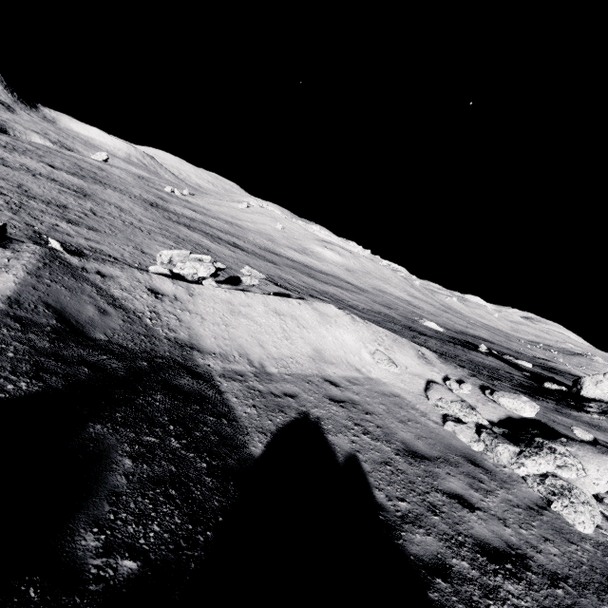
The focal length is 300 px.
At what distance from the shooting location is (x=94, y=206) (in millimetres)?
43062

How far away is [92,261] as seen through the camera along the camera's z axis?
8.29 metres

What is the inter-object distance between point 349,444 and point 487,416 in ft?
20.1

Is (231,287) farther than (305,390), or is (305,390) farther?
(231,287)

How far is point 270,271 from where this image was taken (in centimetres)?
5203

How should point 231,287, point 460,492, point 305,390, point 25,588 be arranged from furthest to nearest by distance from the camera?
point 231,287 → point 305,390 → point 460,492 → point 25,588

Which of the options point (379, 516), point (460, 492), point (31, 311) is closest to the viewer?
point (379, 516)

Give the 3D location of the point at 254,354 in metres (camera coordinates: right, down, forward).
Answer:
(-1.40, 1.43, 8.52)

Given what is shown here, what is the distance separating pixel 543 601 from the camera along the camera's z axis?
164 inches

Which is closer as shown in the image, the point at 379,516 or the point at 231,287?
the point at 379,516

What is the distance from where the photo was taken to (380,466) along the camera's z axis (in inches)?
230

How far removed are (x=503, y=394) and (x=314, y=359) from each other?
21.6 feet

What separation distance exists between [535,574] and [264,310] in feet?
28.9

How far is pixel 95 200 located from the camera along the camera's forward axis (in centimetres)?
4725

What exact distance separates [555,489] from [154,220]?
57861 mm

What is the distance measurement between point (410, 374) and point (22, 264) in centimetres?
1162

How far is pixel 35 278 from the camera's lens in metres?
6.29

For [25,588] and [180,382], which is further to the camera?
[180,382]

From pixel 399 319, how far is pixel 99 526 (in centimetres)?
5951

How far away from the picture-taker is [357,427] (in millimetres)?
6977

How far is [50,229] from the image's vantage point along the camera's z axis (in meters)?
26.7

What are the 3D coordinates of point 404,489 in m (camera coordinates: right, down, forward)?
(1.79, 3.32, 5.44)

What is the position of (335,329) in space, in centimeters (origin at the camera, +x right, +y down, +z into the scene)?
(126, 100, 1202)
